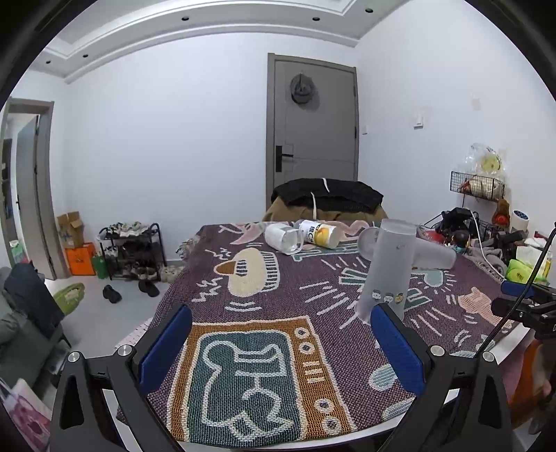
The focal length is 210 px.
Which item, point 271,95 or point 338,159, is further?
point 338,159

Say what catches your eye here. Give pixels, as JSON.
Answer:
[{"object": "clear cup", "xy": [283, 238]}]

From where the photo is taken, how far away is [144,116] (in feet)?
4.68

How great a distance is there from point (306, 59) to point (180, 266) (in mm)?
2394

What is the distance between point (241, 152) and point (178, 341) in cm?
186.3

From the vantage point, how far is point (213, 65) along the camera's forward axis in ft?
4.55

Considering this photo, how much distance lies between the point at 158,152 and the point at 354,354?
2.03 meters

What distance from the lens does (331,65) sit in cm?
153.5

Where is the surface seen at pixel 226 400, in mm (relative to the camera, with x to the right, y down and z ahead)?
(-57, 169, 177)

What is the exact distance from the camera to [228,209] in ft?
6.19

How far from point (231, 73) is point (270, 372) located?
2113 mm

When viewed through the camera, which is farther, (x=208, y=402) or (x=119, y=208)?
(x=119, y=208)

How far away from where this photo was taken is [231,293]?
0.38 meters

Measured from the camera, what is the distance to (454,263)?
16.78 inches

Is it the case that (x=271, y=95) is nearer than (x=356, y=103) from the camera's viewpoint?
Yes

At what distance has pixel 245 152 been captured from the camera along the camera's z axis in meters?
1.74

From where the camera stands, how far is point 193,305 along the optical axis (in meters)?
0.33

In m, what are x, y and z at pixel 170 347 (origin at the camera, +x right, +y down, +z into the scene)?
(-0.049, 0.048, 0.079)
